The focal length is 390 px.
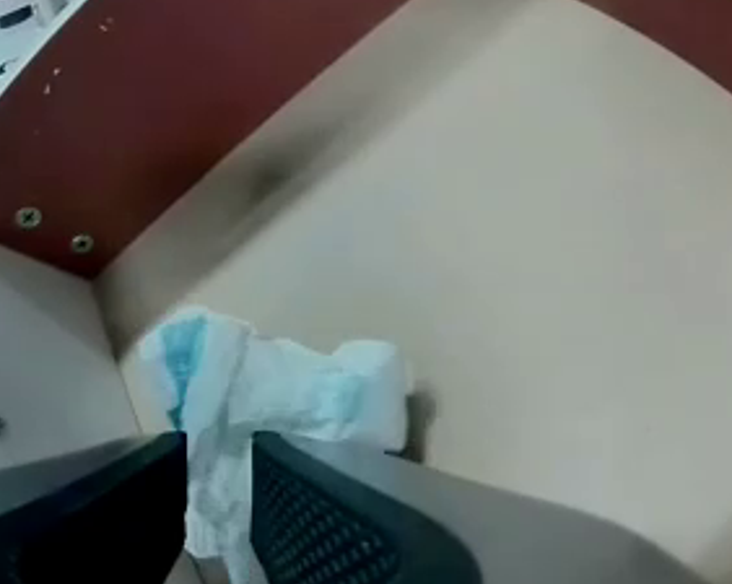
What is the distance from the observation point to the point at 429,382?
14.6 centimetres

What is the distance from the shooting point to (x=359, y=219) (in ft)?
0.524

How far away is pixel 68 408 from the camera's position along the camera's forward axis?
12.0 centimetres

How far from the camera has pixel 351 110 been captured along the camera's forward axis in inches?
6.63

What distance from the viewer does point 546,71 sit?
15.7 cm

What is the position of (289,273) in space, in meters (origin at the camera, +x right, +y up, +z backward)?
(-0.031, 0.007, -0.160)

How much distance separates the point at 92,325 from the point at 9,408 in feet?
0.231

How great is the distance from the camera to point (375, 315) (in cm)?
15.3

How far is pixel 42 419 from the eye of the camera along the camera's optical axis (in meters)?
0.105

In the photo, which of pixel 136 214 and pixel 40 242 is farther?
pixel 136 214

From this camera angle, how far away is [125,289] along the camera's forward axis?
0.552ft

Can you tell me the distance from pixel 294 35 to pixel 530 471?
0.625 ft

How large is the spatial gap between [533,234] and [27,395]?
193 mm

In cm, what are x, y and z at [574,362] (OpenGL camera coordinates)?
(7.2, -2.4, -13.9)

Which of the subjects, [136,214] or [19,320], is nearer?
[19,320]

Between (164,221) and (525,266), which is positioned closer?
(525,266)

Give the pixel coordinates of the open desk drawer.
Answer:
(619, 214)
